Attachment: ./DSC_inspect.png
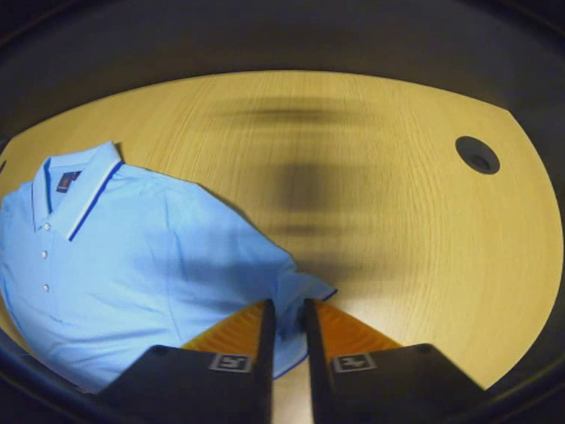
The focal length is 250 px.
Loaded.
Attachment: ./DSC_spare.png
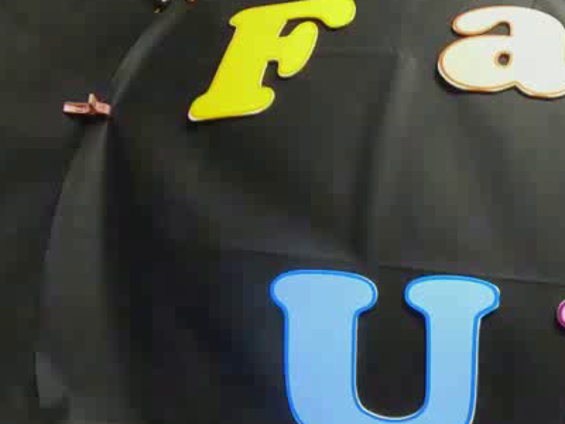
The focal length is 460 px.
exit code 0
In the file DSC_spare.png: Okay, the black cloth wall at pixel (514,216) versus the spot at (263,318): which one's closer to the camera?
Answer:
black cloth wall at pixel (514,216)
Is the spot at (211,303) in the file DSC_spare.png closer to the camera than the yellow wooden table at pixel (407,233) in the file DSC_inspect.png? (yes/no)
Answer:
No.
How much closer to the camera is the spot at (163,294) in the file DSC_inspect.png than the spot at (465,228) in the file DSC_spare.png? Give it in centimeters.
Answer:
44.6
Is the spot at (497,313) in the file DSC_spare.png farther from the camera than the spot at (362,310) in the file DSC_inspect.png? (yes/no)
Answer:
Yes.
